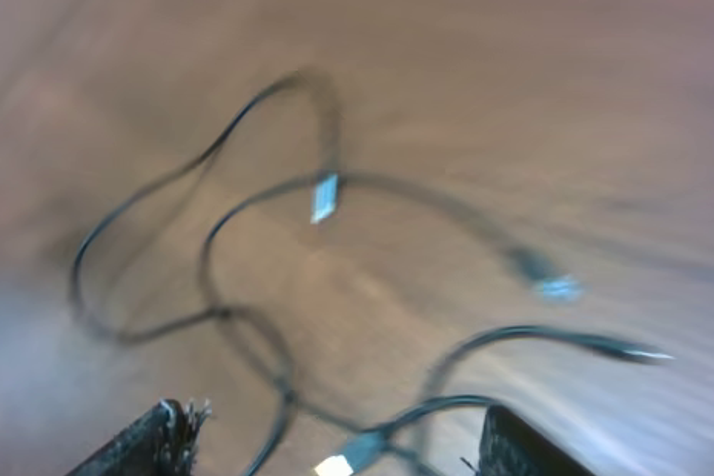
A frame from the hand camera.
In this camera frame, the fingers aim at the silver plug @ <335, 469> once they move down.
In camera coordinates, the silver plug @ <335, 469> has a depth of 0.30 m.
